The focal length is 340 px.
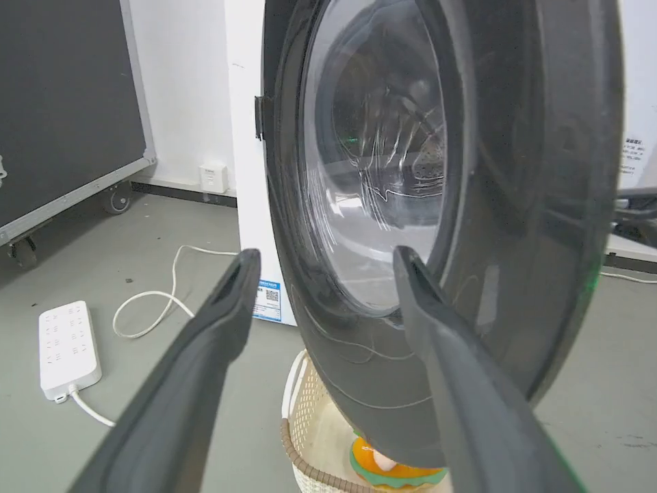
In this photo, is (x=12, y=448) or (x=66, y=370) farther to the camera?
(x=66, y=370)

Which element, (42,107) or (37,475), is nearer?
(37,475)

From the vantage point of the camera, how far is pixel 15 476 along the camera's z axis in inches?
19.22

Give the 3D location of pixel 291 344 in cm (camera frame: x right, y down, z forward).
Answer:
(-8.1, 21.3, 72.6)

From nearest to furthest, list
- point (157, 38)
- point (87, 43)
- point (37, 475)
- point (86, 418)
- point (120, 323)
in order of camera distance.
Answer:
point (37, 475)
point (86, 418)
point (120, 323)
point (87, 43)
point (157, 38)

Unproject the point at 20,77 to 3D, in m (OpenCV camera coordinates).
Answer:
(-0.708, -0.387, 0.729)

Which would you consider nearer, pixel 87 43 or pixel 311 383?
pixel 311 383

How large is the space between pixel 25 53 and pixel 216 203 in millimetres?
678

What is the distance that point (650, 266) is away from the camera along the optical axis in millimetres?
1007

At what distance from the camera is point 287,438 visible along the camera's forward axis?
0.408 m

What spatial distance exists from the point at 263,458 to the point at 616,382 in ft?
2.404

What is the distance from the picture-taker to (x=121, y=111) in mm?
1056

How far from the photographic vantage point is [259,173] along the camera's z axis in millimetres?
555

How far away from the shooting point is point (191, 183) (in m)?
1.273

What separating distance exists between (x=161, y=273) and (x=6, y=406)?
0.417 metres

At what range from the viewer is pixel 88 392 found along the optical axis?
0.617 meters

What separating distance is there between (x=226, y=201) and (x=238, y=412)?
2.782 ft

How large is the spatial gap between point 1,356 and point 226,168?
790mm

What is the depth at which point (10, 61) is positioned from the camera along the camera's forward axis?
0.700 m

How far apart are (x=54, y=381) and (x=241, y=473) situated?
38.6cm

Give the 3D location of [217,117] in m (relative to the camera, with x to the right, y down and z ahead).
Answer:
(-0.377, -0.436, 1.119)

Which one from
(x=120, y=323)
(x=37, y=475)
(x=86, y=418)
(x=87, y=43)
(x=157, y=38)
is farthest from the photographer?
(x=157, y=38)

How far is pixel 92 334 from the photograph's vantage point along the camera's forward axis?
0.703 meters
